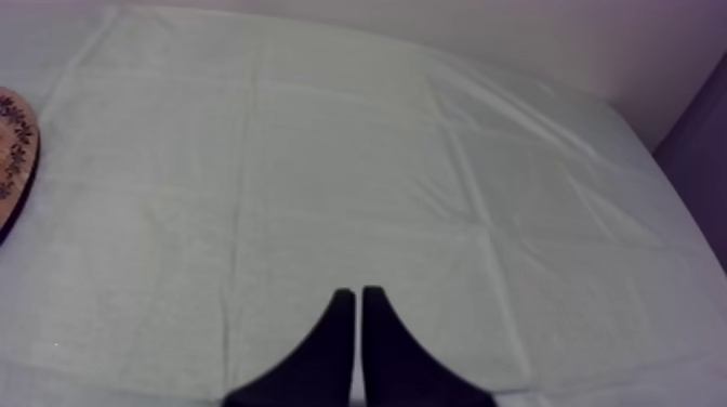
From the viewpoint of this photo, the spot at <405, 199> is 0.382 metres away.
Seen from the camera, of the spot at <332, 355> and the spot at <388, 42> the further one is the spot at <388, 42>.
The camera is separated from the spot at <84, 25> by 0.455 metres.
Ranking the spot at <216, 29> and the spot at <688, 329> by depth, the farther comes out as the spot at <216, 29>.
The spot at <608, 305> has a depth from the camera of 0.352 metres.
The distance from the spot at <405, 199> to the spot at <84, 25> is 0.513 metres.
